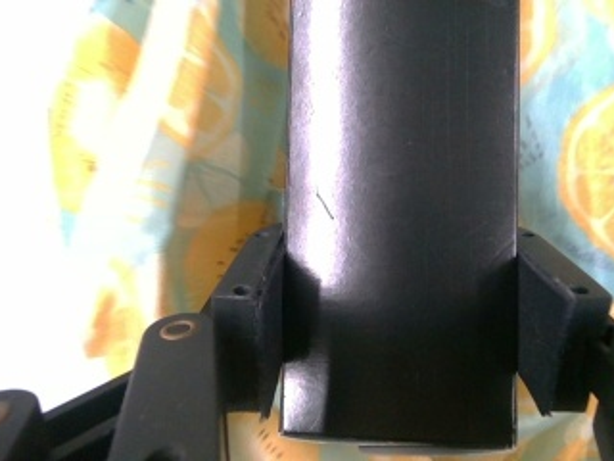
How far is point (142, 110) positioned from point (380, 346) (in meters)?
0.078

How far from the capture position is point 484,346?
0.082 metres

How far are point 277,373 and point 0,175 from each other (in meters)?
0.202

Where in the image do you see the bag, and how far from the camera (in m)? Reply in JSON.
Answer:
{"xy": [611, 145], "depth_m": 0.112}

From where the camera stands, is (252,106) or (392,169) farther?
(252,106)

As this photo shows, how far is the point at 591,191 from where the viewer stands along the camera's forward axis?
11.2cm

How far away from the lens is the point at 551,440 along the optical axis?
0.412ft

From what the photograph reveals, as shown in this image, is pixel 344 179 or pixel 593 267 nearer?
pixel 344 179

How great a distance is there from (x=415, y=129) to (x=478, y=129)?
0.014 meters

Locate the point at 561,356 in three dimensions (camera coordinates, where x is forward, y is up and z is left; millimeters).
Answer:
(68, -22, -44)

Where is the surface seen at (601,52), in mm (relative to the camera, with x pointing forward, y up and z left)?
(113, 52, -86)

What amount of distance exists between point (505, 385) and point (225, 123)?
106 millimetres

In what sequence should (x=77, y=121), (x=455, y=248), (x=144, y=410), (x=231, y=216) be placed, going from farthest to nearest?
(x=231, y=216)
(x=77, y=121)
(x=455, y=248)
(x=144, y=410)

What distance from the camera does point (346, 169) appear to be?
8.9 cm

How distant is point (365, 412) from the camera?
8.5cm

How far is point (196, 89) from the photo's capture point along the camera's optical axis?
10.9cm

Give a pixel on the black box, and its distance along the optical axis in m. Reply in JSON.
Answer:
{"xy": [403, 193], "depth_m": 0.087}

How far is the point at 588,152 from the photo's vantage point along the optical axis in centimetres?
11.2

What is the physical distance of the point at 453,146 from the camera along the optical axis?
0.086 meters
